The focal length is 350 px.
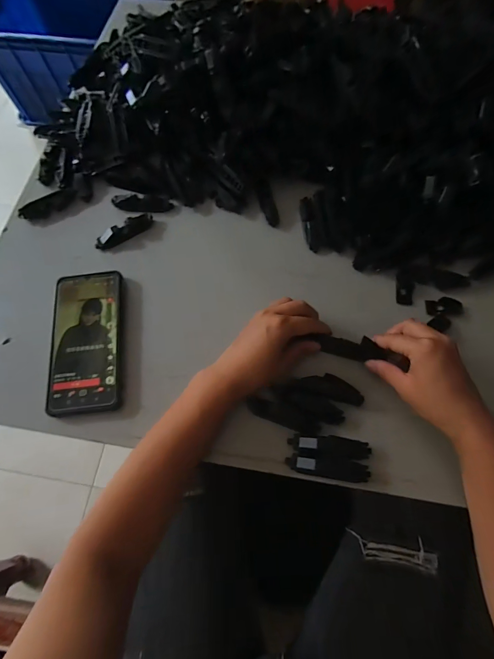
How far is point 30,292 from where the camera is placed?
43.3 cm

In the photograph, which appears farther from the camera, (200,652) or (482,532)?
(200,652)

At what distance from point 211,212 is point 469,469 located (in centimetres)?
41.2

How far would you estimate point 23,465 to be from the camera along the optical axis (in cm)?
104.1

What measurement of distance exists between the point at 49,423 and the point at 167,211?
0.299m

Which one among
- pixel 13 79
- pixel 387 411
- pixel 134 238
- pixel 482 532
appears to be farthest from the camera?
pixel 13 79

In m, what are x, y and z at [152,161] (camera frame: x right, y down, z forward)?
(-0.130, -0.233, 0.491)

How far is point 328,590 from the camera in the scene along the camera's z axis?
1.449 feet

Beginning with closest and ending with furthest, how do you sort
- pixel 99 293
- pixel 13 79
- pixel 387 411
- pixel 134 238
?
1. pixel 387 411
2. pixel 99 293
3. pixel 134 238
4. pixel 13 79

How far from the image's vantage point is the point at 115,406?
15.13 inches

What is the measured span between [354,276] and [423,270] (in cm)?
8.4

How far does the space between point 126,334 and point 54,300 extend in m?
0.101

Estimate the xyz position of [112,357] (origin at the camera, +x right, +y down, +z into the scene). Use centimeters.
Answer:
(-15.1, 3.1, 40.0)

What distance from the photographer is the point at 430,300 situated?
0.427 m

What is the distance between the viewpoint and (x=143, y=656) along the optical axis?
392 millimetres

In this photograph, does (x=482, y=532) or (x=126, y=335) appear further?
(x=126, y=335)

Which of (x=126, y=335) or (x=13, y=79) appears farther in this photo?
(x=13, y=79)

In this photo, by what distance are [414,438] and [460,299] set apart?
0.181 metres

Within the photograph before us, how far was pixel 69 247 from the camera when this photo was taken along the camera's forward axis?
0.462 m

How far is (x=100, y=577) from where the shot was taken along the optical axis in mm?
258

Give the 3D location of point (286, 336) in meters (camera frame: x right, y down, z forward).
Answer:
(0.040, 0.007, 0.360)

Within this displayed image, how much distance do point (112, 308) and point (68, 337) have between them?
59 mm

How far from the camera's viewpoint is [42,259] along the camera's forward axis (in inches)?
17.85
